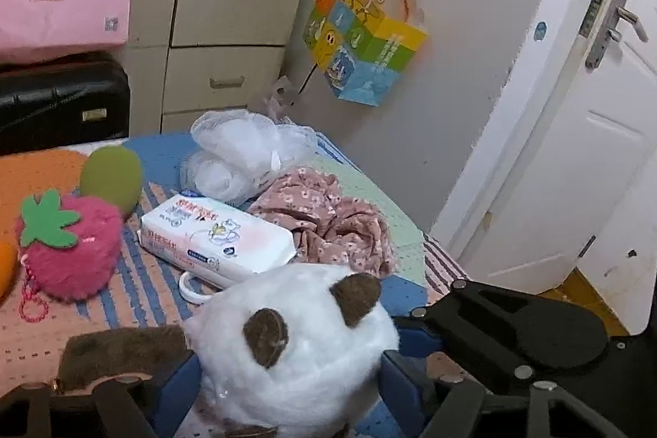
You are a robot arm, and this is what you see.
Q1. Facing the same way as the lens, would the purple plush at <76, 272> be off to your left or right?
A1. left

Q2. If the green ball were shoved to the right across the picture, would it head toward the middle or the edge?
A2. the middle

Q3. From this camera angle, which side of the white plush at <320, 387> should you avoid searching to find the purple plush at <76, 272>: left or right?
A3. right

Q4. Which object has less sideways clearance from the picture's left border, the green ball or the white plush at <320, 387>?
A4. the green ball

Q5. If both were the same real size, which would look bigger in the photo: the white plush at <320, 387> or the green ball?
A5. the white plush

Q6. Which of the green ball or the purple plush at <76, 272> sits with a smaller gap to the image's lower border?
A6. the purple plush

